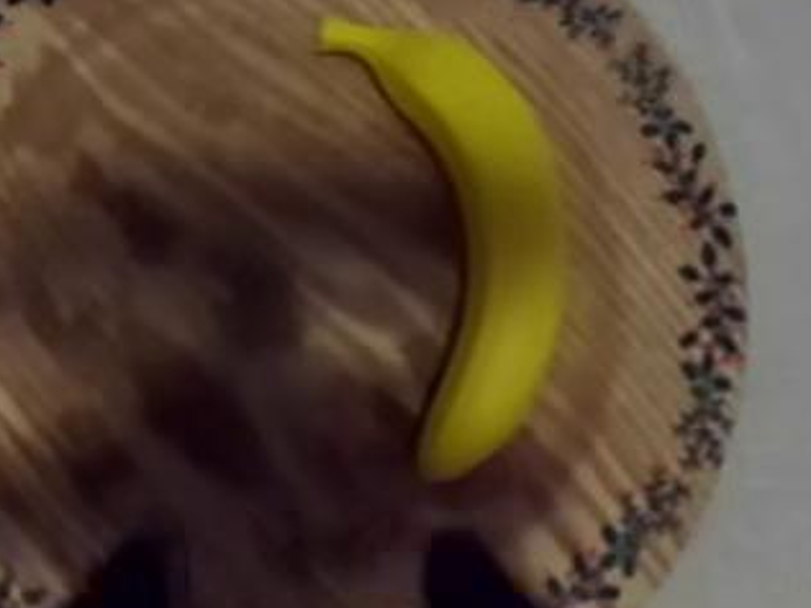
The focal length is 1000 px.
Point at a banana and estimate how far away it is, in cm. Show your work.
Pixel: (496, 239)
Endpoints: (422, 29), (516, 431)
Size in the image = √((516 - 422)² + (431 - 29)²) = 413 px
True size ≈ 12.6 cm
Distance = focal length × true size / size in the image = 1000 × 12.6 / 413 = 30.5 cm
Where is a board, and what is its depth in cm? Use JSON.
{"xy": [162, 291], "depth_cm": 30.4}
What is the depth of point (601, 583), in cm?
30.2
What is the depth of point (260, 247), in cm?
30.9
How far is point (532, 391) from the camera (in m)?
0.286
